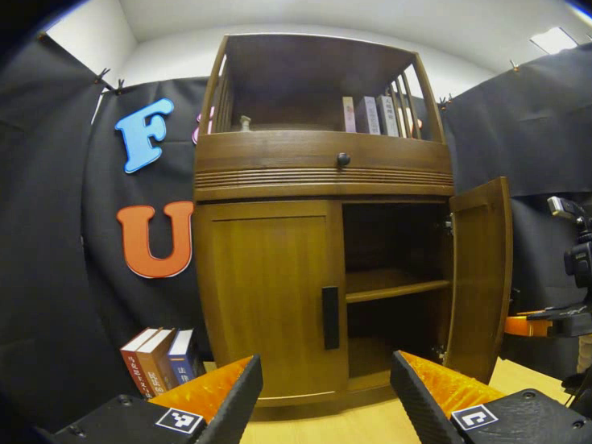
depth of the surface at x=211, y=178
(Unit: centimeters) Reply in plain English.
From where the picture was taken, the surface at x=211, y=178 is about 43.4 centimeters away.
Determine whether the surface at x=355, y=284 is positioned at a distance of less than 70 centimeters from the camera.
yes
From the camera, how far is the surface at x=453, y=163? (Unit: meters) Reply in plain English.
The surface at x=453, y=163 has a depth from the camera of 1.165 meters.
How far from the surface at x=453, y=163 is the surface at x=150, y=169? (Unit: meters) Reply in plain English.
The actual distance between the surface at x=150, y=169 and the surface at x=453, y=163 is close to 1.427 meters.
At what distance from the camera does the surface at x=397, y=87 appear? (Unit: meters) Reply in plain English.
Along the camera's viewing axis, the surface at x=397, y=87 is 0.683 meters out.
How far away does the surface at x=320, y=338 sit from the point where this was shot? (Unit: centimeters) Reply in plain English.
The surface at x=320, y=338 is at a depth of 44.7 centimeters.
